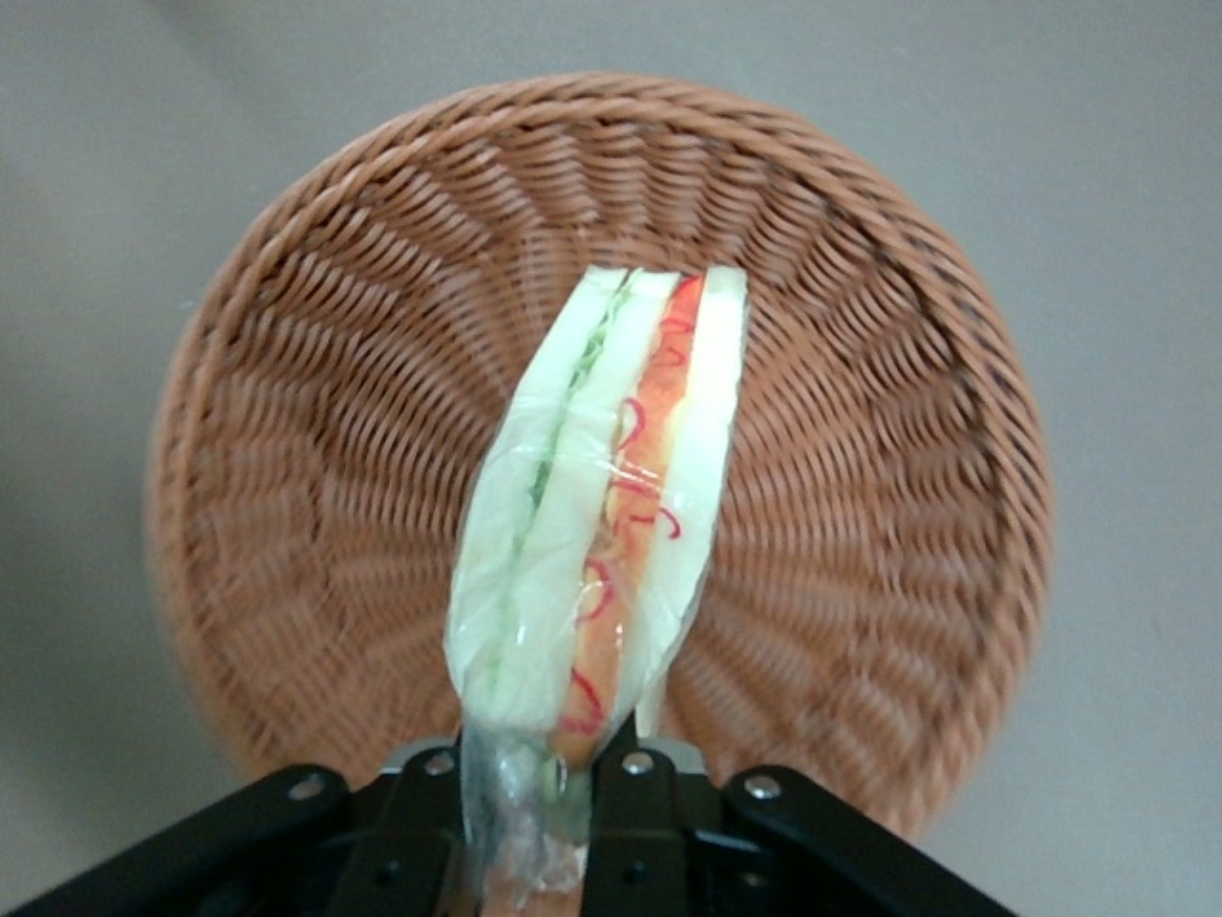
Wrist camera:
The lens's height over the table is 11.4 inches.
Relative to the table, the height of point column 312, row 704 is 1.3 inches.
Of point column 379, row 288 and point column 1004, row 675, point column 379, row 288 is lower.
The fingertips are 5.3 inches off the table.
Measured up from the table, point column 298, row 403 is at 0.8 inches.
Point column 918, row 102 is 0.0 inches above the table.
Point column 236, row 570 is 1.5 inches above the table.
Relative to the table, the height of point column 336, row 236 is 1.8 inches.
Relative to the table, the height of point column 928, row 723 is 2.0 inches.
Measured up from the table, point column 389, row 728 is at 0.9 inches.
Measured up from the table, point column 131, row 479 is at 0.0 inches.
